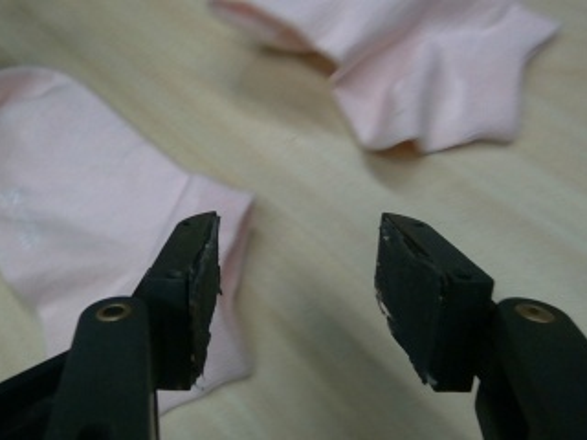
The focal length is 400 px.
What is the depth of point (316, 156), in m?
0.161
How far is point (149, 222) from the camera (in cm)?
16.0
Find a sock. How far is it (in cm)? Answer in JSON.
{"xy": [57, 184], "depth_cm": 17.6}
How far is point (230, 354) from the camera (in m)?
0.136
